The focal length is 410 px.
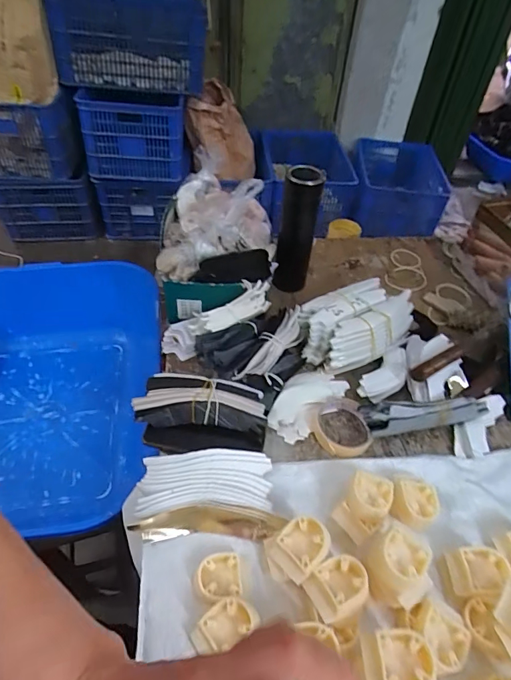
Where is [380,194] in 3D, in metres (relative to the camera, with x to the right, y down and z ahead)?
(0.597, -0.696, 1.984)

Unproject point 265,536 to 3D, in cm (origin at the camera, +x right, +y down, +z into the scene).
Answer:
(1.2, 22.8, 47.9)

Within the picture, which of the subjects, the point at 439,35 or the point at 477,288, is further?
the point at 439,35

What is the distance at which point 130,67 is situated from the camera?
5.627 ft

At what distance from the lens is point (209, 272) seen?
67.6cm

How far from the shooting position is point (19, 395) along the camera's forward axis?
2.953ft

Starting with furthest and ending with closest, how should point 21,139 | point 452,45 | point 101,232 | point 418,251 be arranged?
point 452,45, point 101,232, point 21,139, point 418,251

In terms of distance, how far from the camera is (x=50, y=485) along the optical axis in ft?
2.569

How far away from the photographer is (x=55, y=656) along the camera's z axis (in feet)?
0.680

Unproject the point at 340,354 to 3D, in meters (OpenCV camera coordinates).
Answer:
(0.132, 0.023, 0.649)

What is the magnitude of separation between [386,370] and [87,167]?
1.631 meters

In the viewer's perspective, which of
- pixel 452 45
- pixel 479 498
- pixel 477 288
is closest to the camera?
pixel 479 498

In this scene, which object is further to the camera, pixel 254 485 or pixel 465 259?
pixel 465 259

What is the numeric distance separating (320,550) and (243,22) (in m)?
2.652

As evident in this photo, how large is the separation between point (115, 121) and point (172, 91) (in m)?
0.377

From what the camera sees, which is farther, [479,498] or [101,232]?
[101,232]

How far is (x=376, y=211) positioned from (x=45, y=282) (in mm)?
1613

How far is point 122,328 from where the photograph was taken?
3.294 feet

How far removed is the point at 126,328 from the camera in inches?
39.53

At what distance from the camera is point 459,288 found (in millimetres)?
869

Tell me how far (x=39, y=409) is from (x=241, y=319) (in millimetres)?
524

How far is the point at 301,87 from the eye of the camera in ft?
7.811

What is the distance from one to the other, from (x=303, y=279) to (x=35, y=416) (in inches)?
24.44
